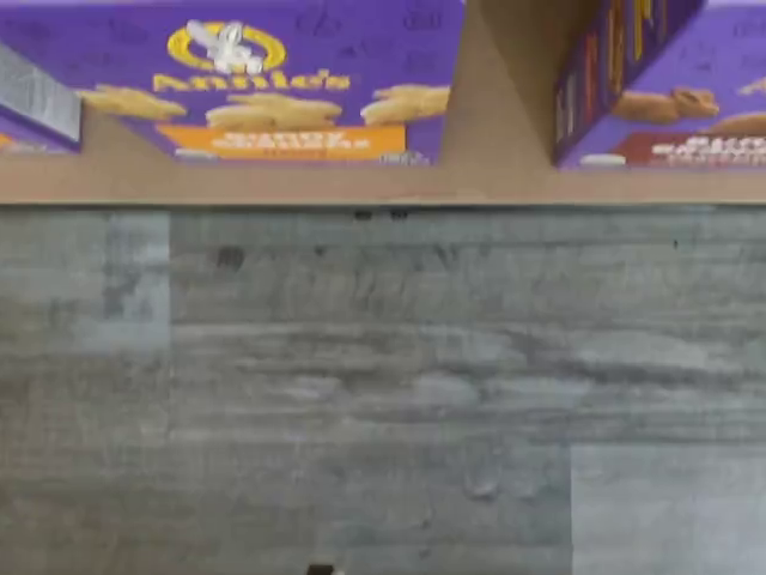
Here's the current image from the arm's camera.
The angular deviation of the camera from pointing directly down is 2 deg.
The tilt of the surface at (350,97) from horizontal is 87 deg.
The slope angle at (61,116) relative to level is 90 deg.
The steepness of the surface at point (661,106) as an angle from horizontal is 86 deg.
